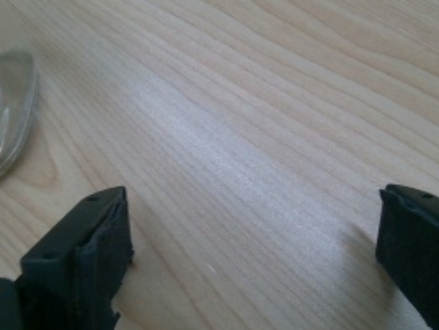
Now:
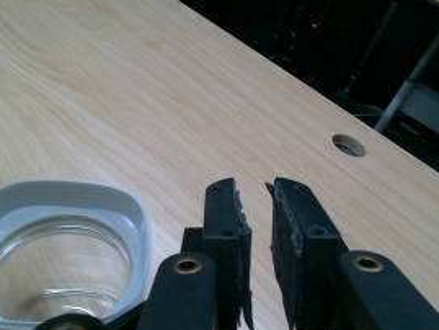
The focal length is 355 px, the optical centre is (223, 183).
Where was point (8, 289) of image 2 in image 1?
out of view
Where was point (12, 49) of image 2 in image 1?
out of view
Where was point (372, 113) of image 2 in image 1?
out of view
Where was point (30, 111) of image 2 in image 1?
out of view
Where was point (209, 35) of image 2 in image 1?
out of view
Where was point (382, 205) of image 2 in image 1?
out of view
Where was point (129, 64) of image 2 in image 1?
out of view
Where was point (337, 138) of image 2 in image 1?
out of view
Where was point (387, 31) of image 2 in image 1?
out of view
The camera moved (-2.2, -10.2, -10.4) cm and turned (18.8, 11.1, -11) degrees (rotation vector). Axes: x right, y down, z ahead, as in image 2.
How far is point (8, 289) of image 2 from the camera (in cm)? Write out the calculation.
Match in image 1: out of view, so can't triangulate
Estimated depth ≈ 22.7 cm
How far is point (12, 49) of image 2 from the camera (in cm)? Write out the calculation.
Match in image 1: out of view, so can't triangulate
Estimated depth ≈ 42.6 cm
